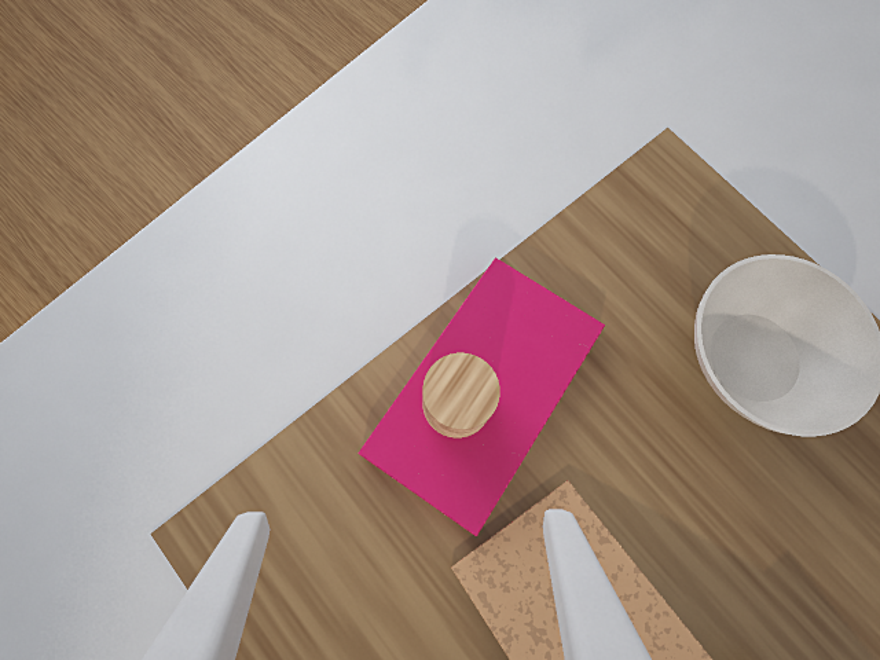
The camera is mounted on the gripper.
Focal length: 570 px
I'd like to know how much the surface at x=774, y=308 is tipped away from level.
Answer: 48°.
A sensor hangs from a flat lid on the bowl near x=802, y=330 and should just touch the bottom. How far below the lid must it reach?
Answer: 27 millimetres.
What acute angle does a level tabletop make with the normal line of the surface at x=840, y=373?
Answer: 34°.
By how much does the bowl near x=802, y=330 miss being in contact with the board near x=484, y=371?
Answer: 38 millimetres.
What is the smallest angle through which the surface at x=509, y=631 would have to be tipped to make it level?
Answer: 14°.
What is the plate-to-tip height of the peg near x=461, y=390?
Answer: 30 millimetres.
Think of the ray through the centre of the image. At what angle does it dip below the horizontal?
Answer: 73°.
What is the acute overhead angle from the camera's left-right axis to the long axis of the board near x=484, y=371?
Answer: 56°.
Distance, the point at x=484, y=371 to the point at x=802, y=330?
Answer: 162 millimetres.
